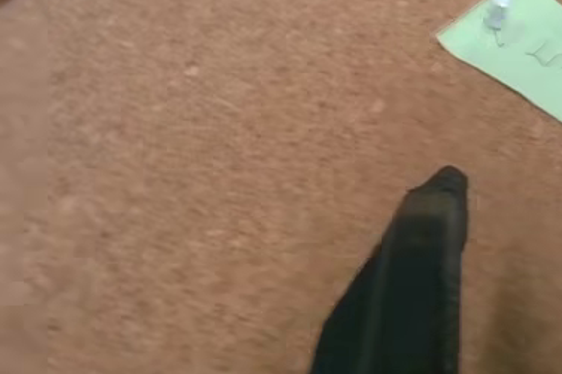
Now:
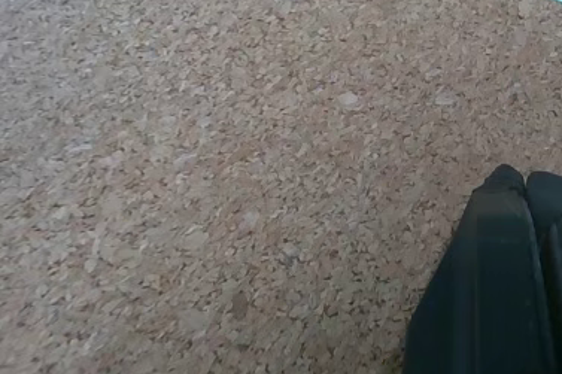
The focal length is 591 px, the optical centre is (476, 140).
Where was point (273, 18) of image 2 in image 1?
[349, 135]
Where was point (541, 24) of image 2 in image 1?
[548, 144]
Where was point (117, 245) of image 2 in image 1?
[245, 303]
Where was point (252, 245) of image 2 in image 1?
hidden
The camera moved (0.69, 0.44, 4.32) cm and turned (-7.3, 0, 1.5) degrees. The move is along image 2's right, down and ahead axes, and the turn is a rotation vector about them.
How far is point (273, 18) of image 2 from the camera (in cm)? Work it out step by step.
Match in image 1: (349, 135)
Lens distortion: small
Without the rotation = (349, 135) rotated by (7.3, 0, -1.5) degrees = (347, 63)
Disparity in x = 347 - 273 = 74 px
Pixels from centre = 347 - 476 = -129 px
Depth = (focal length * move right - pixels from centre * move ahead) / disparity = (591 * 0.69 - (-129) * 4.32) / 74 = (407.79 - (-557.28)) / 74 = 965.07 / 74 = 13.0 cm
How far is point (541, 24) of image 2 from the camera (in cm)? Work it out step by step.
Match in image 1: (548, 144)
Lens distortion: small
Without the rotation = (548, 144) rotated by (7.3, 0, -1.5) degrees = (548, 66)
Disparity in y = 66 - 24 = 42 px
Pixels from centre = 66 - 140 = -74 px
Depth = (focal length * move down - pixels from centre * move ahead) / disparity = (591 * 0.44 - (-74) * 4.32) / 42 = (260.04 - (-319.68)) / 42 = 579.72 / 42 = 13.8 cm
